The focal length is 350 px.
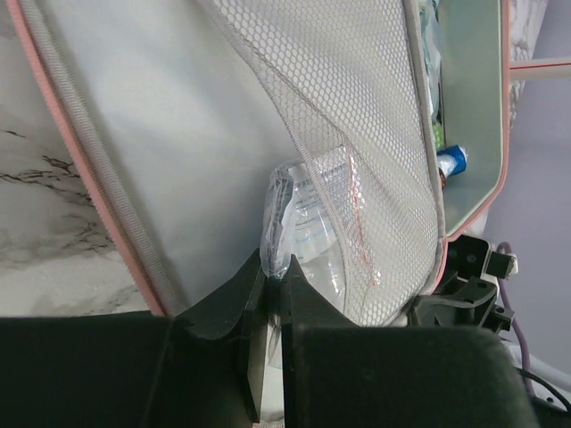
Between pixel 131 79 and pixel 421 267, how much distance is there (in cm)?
20.1

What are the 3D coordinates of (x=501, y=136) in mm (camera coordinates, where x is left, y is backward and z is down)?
(-235, -381, -90)

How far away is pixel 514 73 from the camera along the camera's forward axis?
44.8 centimetres

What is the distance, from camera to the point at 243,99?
6.62 inches

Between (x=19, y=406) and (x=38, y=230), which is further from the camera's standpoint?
(x=38, y=230)

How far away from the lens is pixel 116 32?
0.137 metres

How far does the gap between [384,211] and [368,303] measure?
0.176ft

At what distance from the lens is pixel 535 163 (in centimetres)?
74.9

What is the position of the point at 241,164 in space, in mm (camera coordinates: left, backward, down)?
(22, -168, -26)

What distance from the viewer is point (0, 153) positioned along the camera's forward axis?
0.188 m

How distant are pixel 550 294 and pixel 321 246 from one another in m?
0.789

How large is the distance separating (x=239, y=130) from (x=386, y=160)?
0.293ft

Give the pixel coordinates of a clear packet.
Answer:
(313,234)

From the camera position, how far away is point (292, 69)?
161 millimetres

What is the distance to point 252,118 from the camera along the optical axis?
17.2 cm

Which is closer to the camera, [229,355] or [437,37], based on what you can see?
[229,355]

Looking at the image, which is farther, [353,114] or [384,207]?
[384,207]

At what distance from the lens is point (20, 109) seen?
189mm
